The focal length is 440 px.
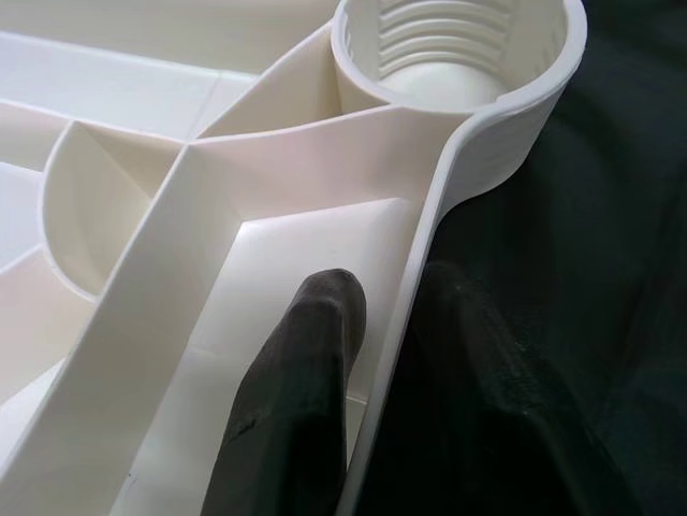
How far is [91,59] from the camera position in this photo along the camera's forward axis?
18.9 cm

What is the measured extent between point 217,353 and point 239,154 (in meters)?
0.057

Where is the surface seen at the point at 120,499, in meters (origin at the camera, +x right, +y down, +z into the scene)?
(-0.059, 0.063, 0.114)

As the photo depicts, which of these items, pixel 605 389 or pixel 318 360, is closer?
pixel 318 360

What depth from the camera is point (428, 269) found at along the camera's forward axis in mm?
88

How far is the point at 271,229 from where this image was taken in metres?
0.143

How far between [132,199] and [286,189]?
0.052m

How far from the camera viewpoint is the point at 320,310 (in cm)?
7.2

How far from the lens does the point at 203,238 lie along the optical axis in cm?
13.3

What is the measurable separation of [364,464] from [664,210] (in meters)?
0.114

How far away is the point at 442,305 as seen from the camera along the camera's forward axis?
0.248ft

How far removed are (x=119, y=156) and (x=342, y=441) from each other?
0.384 ft

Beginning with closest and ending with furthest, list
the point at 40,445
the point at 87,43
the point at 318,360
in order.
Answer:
the point at 318,360 → the point at 40,445 → the point at 87,43

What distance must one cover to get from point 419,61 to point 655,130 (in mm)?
77

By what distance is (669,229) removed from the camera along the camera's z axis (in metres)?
0.122

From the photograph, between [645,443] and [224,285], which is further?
[224,285]

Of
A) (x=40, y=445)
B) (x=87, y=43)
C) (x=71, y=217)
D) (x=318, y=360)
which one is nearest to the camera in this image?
(x=318, y=360)

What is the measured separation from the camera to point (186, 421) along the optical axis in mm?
121

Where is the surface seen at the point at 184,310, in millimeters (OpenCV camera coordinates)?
(-48, 15, 129)

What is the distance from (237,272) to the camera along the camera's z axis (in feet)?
0.456

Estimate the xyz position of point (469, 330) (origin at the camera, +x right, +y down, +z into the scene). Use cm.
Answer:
(1.9, 1.1, 6.6)

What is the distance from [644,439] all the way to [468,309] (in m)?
0.066

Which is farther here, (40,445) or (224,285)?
(224,285)
